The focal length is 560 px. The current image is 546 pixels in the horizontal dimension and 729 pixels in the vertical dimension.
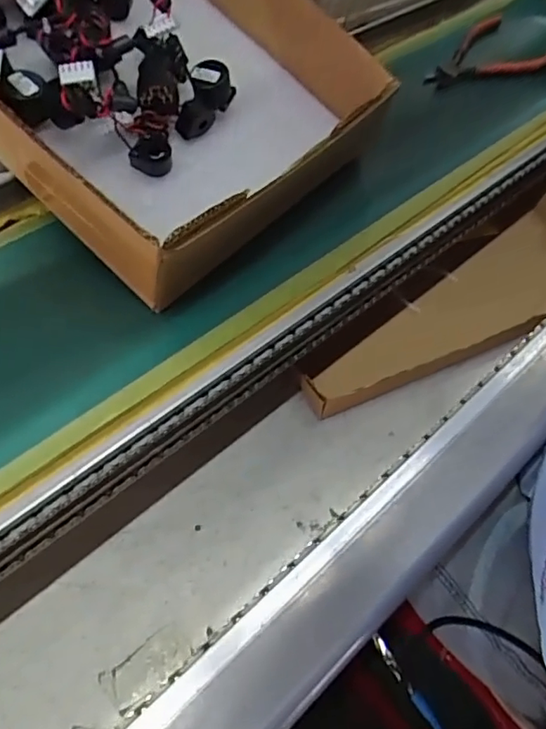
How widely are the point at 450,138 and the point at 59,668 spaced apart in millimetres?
509

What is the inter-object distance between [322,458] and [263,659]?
200 mm

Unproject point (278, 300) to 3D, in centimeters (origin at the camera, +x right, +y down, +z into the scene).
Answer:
(0.4, -4.2, 37.0)

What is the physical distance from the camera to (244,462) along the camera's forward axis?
42.9 centimetres

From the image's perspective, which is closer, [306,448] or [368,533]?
[368,533]

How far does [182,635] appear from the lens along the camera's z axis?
1.179 ft

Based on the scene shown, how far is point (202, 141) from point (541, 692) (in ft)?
1.604

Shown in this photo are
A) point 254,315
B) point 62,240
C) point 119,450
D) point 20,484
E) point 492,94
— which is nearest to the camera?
point 20,484

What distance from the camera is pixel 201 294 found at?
0.374m

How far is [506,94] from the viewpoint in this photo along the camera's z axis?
55.8 centimetres

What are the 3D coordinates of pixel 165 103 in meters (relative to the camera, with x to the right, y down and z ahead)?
(-0.074, -0.180, 0.389)

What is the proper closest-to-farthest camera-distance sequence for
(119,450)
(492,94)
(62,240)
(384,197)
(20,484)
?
(20,484), (119,450), (62,240), (384,197), (492,94)

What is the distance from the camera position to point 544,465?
312 millimetres

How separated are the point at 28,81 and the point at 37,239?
0.100 metres

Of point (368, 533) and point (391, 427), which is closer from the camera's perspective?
point (368, 533)

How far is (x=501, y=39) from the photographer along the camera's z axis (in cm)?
61.5

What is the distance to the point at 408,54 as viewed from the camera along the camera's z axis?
23.20 inches

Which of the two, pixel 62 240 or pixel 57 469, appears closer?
pixel 57 469

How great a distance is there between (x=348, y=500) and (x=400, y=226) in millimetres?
209

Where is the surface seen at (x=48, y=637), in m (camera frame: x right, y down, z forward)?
(-0.143, 0.174, 0.353)

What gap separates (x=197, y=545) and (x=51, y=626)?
10.4 cm

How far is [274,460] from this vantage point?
434mm

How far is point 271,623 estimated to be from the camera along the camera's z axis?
0.265 metres
